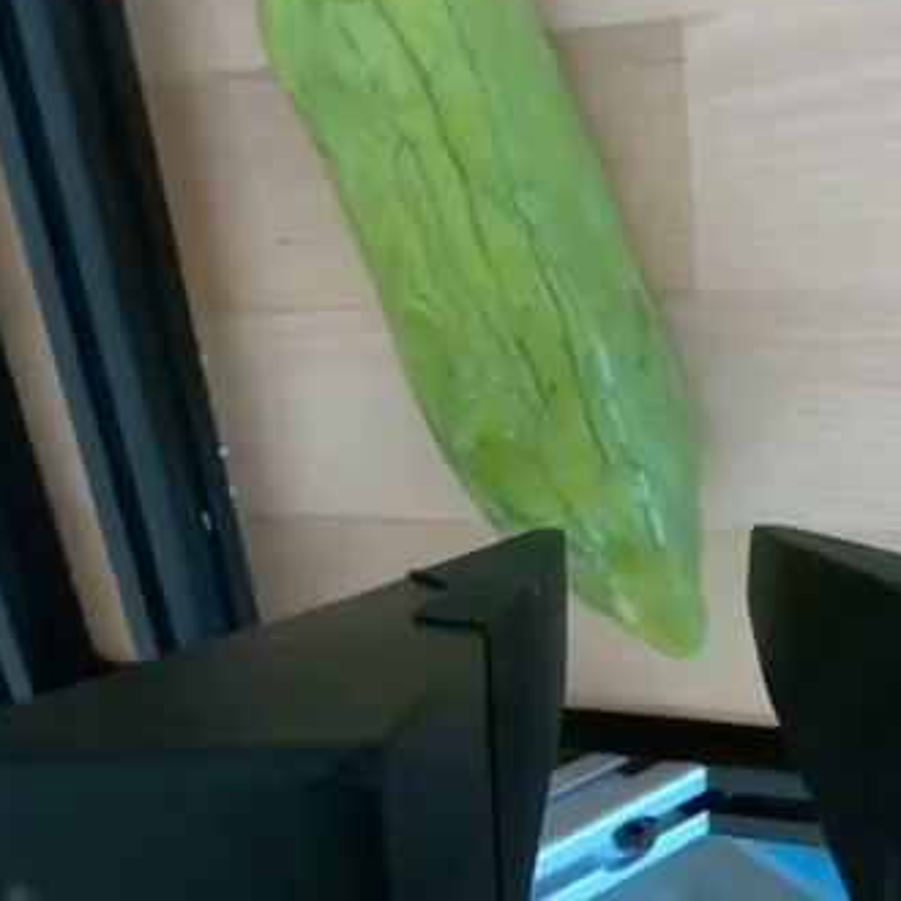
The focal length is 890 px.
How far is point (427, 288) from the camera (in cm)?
14.0
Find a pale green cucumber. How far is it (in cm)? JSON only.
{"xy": [490, 258], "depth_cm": 13.8}
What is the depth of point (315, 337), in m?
0.190
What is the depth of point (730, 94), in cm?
15.1
